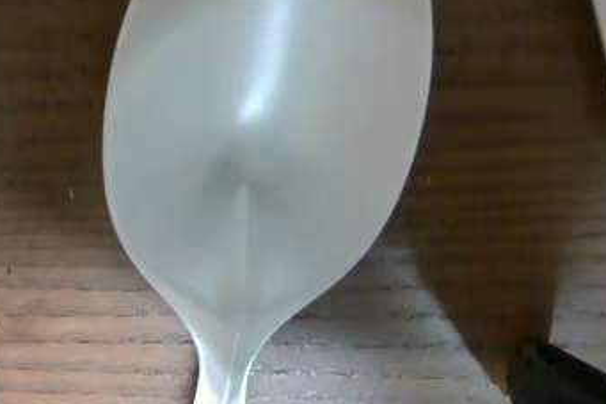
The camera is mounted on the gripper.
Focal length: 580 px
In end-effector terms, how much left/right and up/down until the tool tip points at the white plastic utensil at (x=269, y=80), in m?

0.005m right, 0.050m up

